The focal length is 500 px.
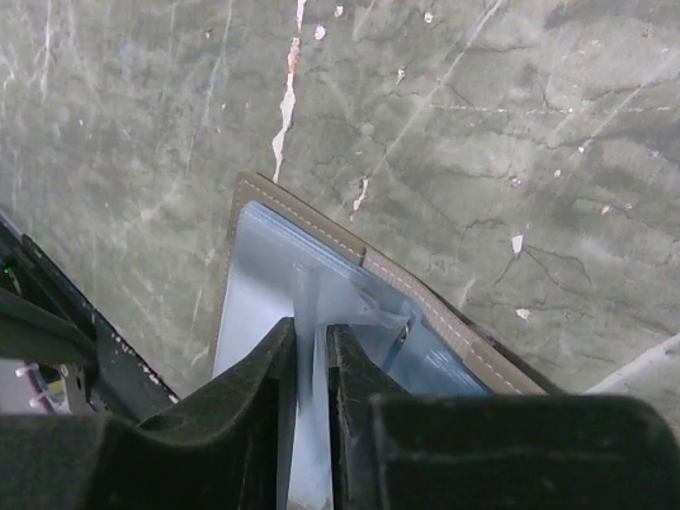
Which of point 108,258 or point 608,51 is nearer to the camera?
point 608,51

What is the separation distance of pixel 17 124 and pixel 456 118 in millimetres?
319

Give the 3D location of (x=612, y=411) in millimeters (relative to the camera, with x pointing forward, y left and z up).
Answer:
(34, -19, -11)

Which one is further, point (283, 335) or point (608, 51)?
point (283, 335)

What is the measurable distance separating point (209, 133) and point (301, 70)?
0.178ft

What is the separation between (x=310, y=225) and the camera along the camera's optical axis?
161 mm

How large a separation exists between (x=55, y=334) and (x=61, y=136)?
198mm

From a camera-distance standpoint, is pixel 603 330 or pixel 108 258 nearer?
pixel 603 330

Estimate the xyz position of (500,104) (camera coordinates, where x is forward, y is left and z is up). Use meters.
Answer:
(0.115, -0.037, 0.034)

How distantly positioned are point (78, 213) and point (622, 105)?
0.289 metres

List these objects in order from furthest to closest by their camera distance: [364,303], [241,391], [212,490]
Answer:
[364,303]
[241,391]
[212,490]

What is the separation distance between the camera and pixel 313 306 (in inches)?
6.35

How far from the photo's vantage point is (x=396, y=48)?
129 millimetres

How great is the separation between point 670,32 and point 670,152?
0.022 metres

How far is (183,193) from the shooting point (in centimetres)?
21.2

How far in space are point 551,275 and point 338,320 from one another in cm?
6.5

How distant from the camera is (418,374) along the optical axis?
0.470ft

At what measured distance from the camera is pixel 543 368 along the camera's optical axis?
12.3 centimetres

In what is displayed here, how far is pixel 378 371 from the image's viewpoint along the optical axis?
10.0cm

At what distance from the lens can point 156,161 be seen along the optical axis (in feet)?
0.721

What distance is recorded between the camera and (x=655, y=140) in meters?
0.097

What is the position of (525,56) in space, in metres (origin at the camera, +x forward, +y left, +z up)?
(0.109, -0.040, 0.043)

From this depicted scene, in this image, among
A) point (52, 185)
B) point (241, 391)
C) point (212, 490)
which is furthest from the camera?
point (52, 185)
